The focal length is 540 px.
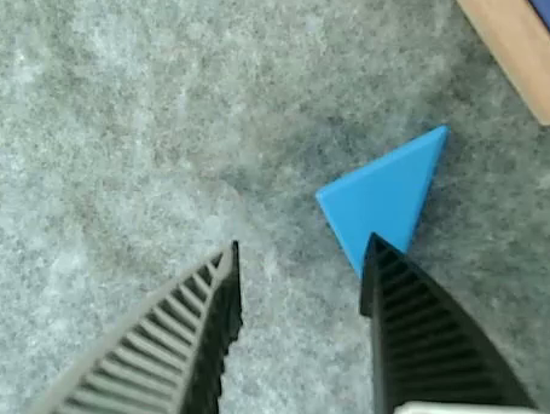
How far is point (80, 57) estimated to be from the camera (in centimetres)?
15.1

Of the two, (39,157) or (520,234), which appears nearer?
(520,234)

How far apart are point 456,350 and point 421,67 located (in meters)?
0.072

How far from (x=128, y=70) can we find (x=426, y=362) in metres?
0.107

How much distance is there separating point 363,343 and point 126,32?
10.4cm

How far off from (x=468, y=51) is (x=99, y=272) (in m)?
0.115

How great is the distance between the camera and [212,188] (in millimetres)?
147

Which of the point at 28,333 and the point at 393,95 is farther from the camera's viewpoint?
the point at 28,333

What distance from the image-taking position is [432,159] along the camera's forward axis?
0.414 ft

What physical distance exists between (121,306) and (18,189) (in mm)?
45

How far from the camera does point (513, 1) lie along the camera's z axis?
11.8 centimetres

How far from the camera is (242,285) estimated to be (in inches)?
5.87

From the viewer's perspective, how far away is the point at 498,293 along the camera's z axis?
136mm

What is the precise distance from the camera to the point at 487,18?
119mm

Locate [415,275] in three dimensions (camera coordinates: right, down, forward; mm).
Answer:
(29, 14, 110)

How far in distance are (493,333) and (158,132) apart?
0.334ft

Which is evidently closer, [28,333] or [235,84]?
[235,84]

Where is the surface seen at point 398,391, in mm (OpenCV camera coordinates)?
(19, 28, 83)

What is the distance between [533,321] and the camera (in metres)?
0.135

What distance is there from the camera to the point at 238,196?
0.146 metres

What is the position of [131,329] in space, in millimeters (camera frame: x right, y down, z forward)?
(-25, 22, 98)
